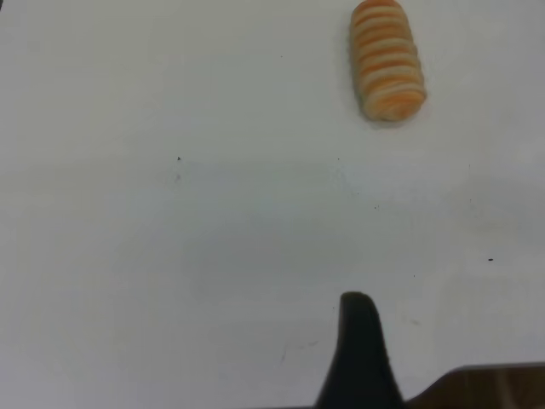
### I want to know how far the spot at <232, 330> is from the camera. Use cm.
about 42.6 centimetres

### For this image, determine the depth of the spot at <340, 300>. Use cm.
about 44.1 centimetres

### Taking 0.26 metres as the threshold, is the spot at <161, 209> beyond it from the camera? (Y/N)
Y

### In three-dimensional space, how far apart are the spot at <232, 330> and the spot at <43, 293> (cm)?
about 16.1 centimetres

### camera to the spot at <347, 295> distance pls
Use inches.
about 17.5 inches

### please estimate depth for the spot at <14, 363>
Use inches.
about 16.2 inches

